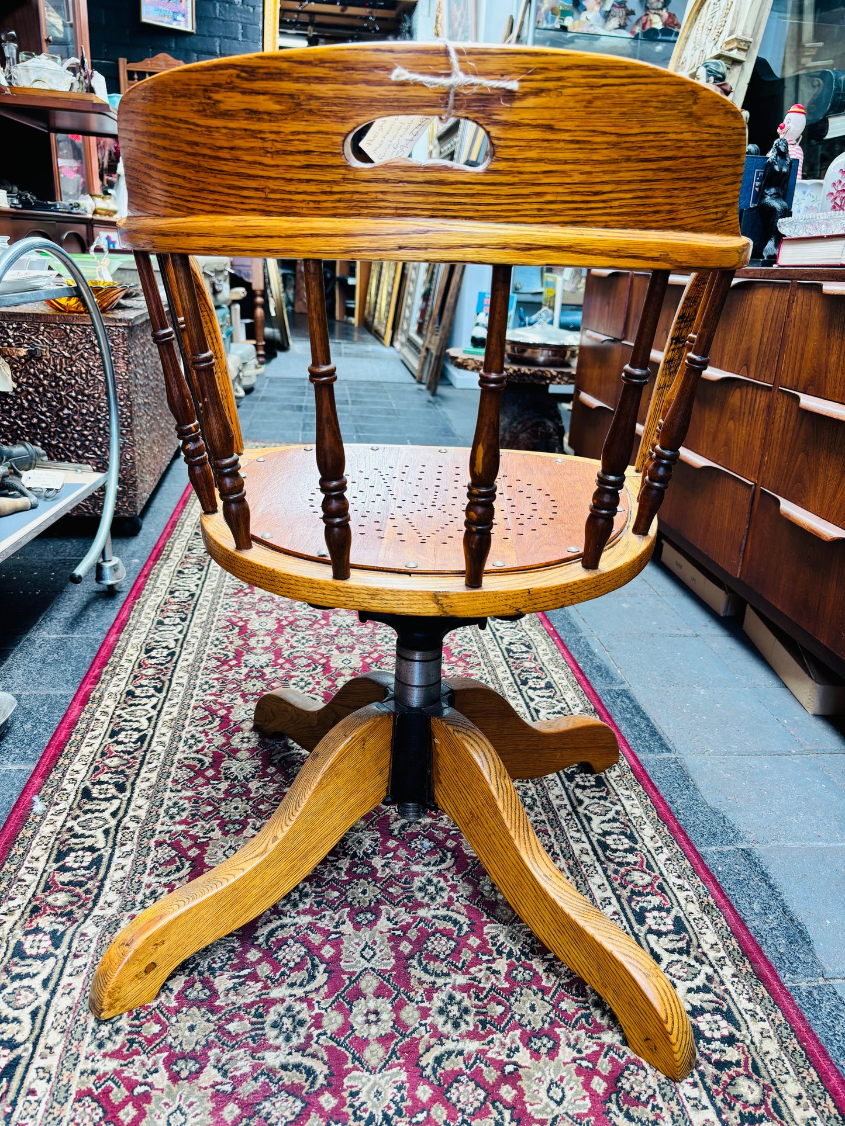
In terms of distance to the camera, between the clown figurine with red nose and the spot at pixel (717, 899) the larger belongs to the clown figurine with red nose.
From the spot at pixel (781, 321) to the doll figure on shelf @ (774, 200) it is 42 cm.
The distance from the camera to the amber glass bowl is 254 cm.
